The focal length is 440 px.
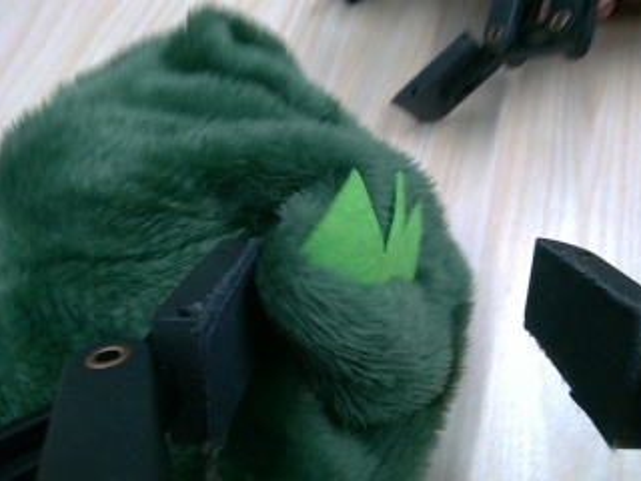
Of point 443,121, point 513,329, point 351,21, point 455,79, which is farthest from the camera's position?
point 351,21

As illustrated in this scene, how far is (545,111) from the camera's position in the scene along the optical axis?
0.637ft

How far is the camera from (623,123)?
7.40 inches

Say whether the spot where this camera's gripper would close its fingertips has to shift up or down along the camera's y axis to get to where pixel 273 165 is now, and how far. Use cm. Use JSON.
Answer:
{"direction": "up", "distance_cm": 2.4}

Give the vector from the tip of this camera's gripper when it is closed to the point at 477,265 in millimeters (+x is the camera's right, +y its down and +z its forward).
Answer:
(40, 2, 48)

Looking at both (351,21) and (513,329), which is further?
(351,21)

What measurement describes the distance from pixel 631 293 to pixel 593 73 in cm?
18.3

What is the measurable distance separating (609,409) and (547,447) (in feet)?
0.242

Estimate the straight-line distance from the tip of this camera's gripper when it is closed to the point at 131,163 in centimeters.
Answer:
7.5

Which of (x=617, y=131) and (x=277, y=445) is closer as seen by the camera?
(x=277, y=445)

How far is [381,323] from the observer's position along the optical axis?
10.4 centimetres

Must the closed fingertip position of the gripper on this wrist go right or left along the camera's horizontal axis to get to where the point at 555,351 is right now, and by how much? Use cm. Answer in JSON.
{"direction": "right", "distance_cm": 3.0}

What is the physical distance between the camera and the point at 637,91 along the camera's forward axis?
197 millimetres

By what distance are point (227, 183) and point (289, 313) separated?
0.126 ft

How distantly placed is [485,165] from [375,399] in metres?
0.120

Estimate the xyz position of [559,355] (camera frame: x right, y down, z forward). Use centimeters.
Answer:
(5.0, 2.4, 8.6)

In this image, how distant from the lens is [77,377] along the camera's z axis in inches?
2.51

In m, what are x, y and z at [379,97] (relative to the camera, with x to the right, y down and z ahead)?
(0.029, -0.069, 0.206)

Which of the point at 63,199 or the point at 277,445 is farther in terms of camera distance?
the point at 63,199

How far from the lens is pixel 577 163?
180 millimetres

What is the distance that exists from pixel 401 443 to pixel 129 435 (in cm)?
6.4

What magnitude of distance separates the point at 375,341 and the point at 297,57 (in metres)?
0.168

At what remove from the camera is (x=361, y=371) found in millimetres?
103

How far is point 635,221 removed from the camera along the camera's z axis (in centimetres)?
16.4

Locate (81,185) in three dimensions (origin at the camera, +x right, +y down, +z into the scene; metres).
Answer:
(-0.061, -0.014, 0.117)

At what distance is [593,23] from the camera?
0.517 ft

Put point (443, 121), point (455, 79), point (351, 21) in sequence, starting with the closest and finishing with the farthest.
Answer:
point (455, 79)
point (443, 121)
point (351, 21)
